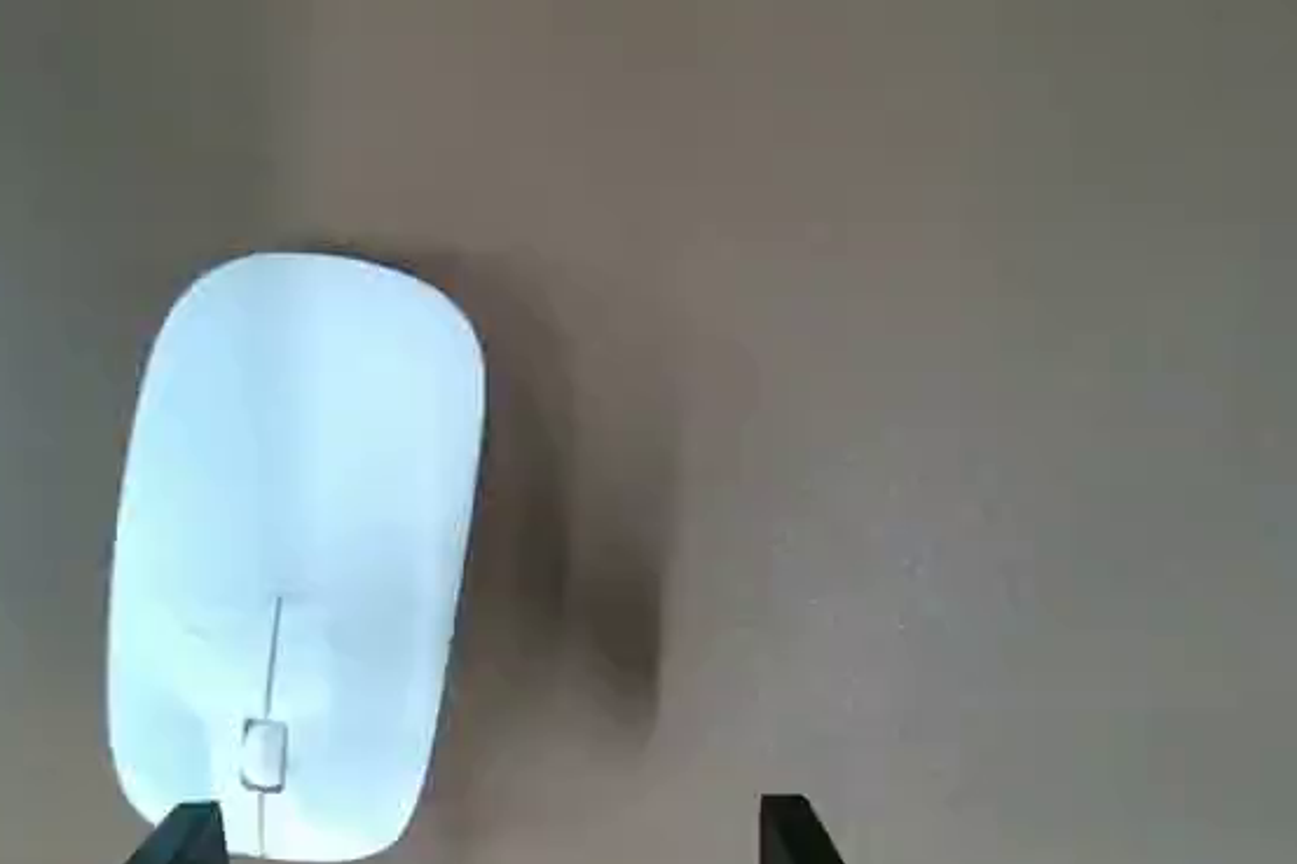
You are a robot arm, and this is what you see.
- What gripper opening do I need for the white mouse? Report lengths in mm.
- Around 58 mm
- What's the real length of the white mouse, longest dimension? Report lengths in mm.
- Around 105 mm
